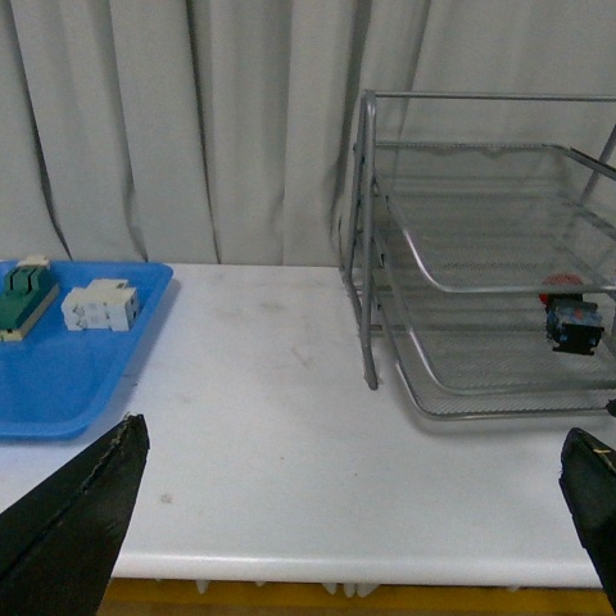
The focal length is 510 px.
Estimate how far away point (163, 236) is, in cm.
70.3
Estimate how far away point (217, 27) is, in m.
0.548
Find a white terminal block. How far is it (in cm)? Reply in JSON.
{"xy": [102, 307], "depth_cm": 56.7}
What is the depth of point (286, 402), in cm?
49.8
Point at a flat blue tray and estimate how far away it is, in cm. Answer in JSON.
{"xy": [7, 372], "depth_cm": 52.9}
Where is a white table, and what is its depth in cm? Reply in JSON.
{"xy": [263, 438], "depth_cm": 45.7}
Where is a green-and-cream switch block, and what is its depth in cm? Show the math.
Pixel: (19, 299)
Edge pixels: (3, 291), (39, 318)
Span in pixels = sqrt((39 - 3)**2 + (318 - 291)**2) = 45 px
Real span ~ 5.3 cm
Distance = focal length * real span / span in pixels = 510 * 5.3 / 45 = 60.1 cm
